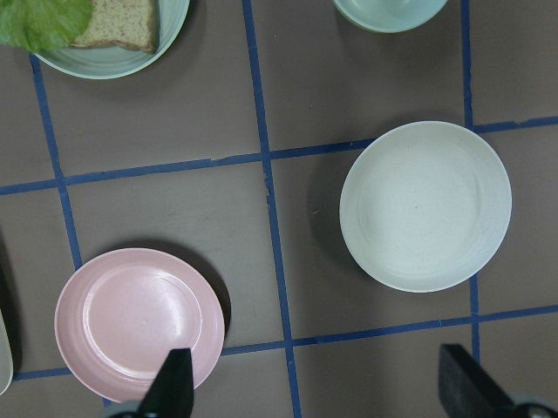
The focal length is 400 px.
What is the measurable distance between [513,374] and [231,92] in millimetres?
518

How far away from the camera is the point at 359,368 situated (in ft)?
1.74

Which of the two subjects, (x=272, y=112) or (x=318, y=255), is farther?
(x=318, y=255)

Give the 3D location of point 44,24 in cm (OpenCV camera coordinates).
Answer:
(-24.5, -19.2, 41.5)

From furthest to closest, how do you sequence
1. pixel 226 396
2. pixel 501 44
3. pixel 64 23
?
pixel 226 396, pixel 501 44, pixel 64 23

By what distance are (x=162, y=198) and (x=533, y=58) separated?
46.5cm

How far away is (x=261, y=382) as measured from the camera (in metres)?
0.53

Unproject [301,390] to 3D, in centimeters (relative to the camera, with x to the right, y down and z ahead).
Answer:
(2.6, 23.8, 53.3)

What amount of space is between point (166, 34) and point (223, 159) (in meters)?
0.15

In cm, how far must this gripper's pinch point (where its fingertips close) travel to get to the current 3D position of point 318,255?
34.4

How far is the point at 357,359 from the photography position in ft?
1.73

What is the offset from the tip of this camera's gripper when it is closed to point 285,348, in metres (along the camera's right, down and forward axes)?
(-0.007, 0.121, 0.362)

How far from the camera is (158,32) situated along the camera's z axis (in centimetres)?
44.2

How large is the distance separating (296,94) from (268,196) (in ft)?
0.41

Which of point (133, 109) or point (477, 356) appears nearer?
point (133, 109)

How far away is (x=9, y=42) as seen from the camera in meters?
0.41

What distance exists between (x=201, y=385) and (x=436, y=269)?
0.34 metres

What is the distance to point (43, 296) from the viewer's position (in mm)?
501

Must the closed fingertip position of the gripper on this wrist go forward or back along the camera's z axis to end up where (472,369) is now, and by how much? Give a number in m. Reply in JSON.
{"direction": "back", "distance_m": 0.034}

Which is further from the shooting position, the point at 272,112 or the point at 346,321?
the point at 346,321

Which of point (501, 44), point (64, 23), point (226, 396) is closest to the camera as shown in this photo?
point (64, 23)

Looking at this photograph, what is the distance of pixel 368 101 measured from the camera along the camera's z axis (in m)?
0.47

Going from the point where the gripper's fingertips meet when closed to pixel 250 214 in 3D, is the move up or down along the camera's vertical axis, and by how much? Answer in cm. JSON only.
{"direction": "up", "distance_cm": 5.3}

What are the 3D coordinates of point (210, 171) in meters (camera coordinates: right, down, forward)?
(-0.084, -0.047, 0.480)

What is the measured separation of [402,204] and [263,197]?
167 millimetres

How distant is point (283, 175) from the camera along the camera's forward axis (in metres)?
0.48

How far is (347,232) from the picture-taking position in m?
0.48
